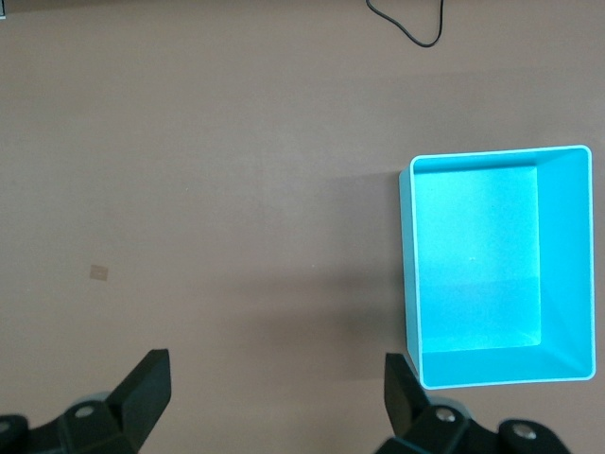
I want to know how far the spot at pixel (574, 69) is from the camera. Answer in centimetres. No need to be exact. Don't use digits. Fifty-seven centimetres
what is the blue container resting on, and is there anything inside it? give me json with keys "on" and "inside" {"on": "plain beige-grey surface", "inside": null}
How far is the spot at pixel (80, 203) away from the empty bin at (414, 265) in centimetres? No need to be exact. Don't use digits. Fifty-three centimetres
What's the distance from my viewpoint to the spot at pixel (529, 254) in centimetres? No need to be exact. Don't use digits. Fifty-nine centimetres
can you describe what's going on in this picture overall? a bright blue rectangular bin with nothing in it sits on a plain beige-grey surface, over on the right. two black gripper fingers poke in from the bottom edge, and a dark cable curls in at the top. there's also a small brownish square mark on the surface at the left.
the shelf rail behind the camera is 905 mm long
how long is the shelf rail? 905 mm
